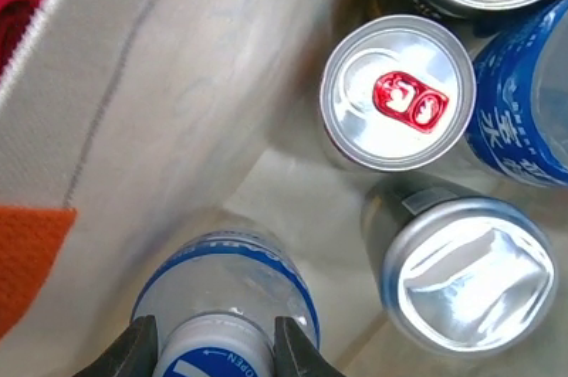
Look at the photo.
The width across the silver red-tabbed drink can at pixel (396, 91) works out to 51 mm.
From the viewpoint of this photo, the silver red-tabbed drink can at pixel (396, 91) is 190 mm away.
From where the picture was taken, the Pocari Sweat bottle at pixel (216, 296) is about 166 mm away.
